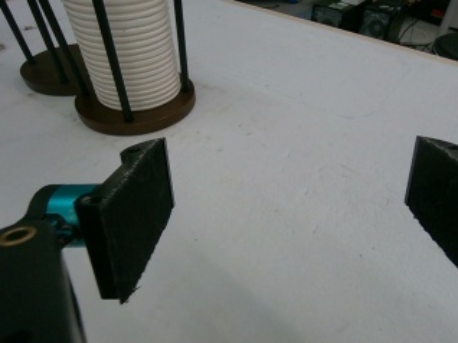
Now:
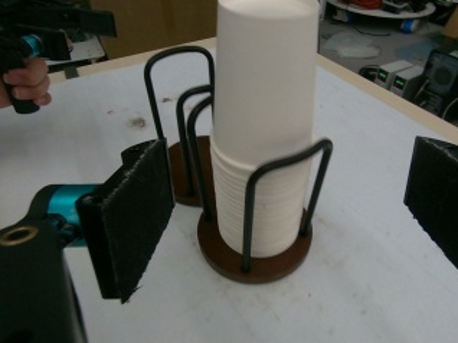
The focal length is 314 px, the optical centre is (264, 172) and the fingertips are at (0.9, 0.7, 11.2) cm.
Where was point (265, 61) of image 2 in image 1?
out of view
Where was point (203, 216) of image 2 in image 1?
[80, 95]
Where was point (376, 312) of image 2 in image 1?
[261, 131]
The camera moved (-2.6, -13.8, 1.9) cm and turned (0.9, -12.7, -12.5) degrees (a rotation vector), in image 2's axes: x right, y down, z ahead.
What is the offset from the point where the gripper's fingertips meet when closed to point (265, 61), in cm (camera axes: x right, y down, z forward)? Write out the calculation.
In image 1: out of view, so can't triangulate
Estimated depth ≈ 16.0 cm
Right of the camera = (x - centre x) × depth / focal length = (265 - 264) × 16.0 / 314 = 0.1 cm
Down from the camera = (y - centre y) × depth / focal length = (61 - 172) × 16.0 / 314 = -5.7 cm
From the fingertips = (right, down, depth) - fingertips = (0.1, -5.7, 16.0) - (0.9, 0.7, 11.2) = (-0.8, -6.4, 4.8) cm
Between the fingers? no
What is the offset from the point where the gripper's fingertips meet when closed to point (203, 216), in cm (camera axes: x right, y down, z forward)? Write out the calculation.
In image 1: (80, 95)
Lens distortion: small
Corrected for the turn = (80, 95) rotated by (-0.9, 12.7, 12.5) degrees = (182, 79)
Parallax in y = 79 - 216 = -137 px
Pixels from centre = 79 - 172 = -93 px
Depth = (focal length × move down - pixels from centre × move ahead) / parallax = (314 × (-13.8) - (-93) × 1.9) / (-137) = (-4333.2 - (-176.7)) / (-137) = -4156.5 / (-137) = 30.3 cm
Right of the camera = (x - centre x) × depth / focal length = (203 - 264) × 30.3 / 314 = -5.9 cm
Down from the camera = (y - centre y) × depth / focal length = (216 - 172) × 30.3 / 314 = 4.2 cm
From the fingertips = (right, down, depth) - fingertips = (-5.9, 4.2, 30.3) - (0.9, 0.7, 11.2) = (-6.8, 3.5, 19.1) cm
Between the fingers? no
